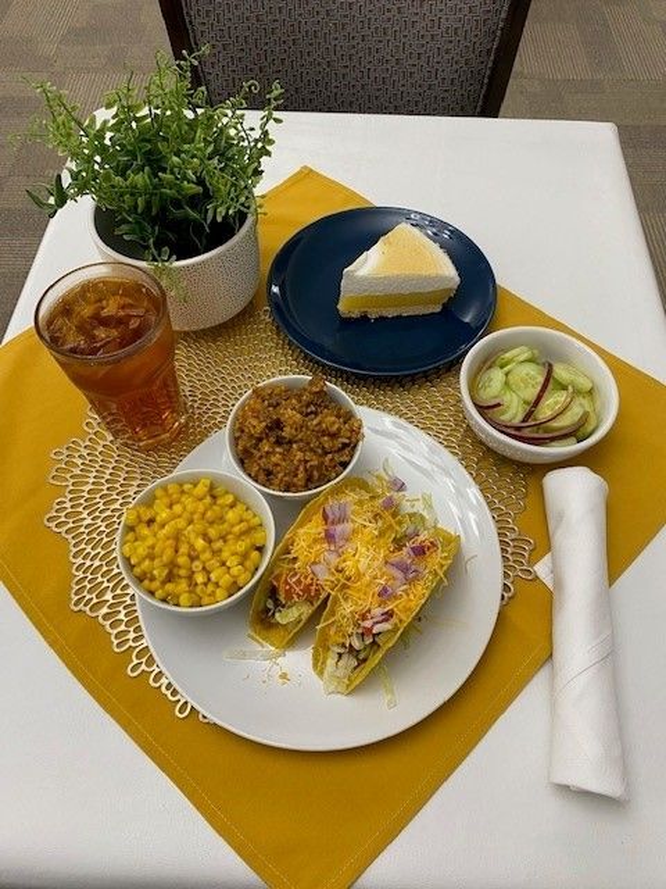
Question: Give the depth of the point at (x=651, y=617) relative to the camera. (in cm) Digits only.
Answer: 74.7

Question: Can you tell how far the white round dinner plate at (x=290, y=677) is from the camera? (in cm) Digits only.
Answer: 72.3

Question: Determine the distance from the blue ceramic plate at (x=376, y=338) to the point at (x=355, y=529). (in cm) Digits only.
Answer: 21.0

